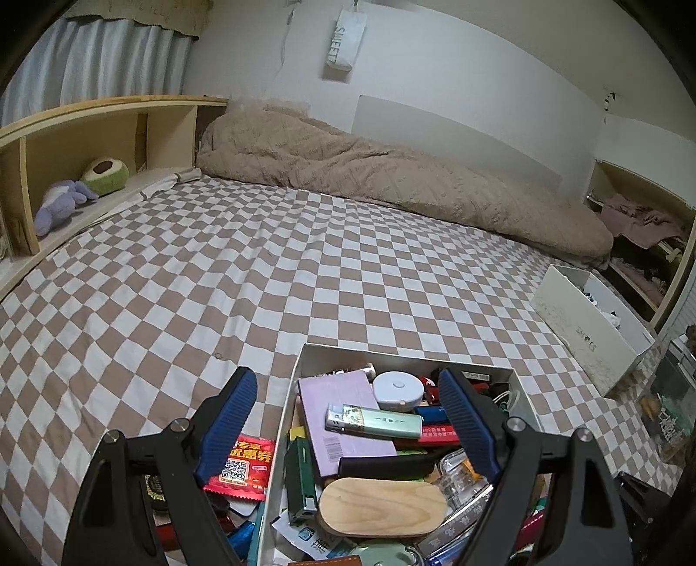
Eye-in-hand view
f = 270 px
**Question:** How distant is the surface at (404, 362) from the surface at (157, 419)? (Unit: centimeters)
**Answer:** 26.7 cm.

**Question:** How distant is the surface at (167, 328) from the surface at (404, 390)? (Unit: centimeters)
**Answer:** 29.6 cm.

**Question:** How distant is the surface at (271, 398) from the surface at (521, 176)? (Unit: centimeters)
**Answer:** 145.3 cm.

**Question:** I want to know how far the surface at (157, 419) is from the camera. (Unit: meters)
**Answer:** 0.194 m.

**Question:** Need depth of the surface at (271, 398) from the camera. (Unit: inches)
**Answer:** 10.2 in.

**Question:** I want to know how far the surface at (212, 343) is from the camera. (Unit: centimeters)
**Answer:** 29.8 cm.

